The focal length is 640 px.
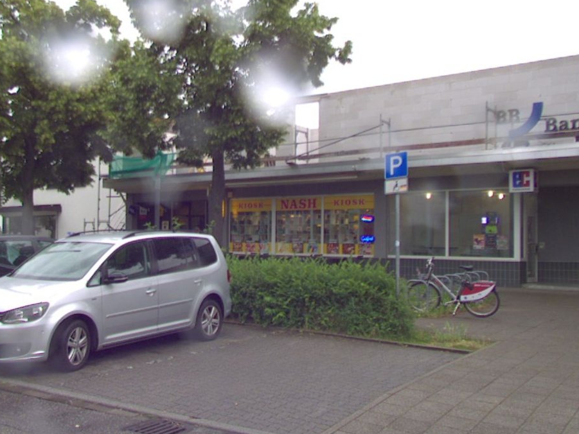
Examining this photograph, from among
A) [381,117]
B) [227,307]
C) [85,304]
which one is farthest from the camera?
[381,117]

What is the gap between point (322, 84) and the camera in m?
18.6

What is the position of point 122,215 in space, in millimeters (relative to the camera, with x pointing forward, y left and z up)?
(32959, 8824, 89)

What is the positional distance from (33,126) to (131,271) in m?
15.1

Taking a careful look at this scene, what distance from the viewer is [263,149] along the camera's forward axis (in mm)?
16234

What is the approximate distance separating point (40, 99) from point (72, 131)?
1865 millimetres

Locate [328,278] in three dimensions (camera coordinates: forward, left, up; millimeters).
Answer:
(10718, -611, -992)

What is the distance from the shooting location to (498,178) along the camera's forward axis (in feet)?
65.6

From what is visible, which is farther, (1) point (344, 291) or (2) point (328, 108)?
(2) point (328, 108)

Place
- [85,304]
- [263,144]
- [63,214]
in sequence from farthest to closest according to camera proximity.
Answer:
[63,214] > [263,144] > [85,304]

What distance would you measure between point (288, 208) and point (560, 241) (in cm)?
867

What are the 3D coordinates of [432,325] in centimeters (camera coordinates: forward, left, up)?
(1167, -244, -183)

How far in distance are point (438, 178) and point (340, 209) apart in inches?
137

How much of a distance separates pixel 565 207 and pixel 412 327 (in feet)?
40.1

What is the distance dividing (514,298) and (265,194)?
993 cm

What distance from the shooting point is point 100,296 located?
754cm

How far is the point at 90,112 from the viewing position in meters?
20.8

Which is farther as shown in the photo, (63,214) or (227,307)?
(63,214)

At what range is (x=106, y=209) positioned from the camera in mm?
33579

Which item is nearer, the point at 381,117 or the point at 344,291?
the point at 344,291

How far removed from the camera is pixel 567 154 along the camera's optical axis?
697 inches

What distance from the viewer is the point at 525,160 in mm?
18580

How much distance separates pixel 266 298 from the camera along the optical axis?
1094 cm
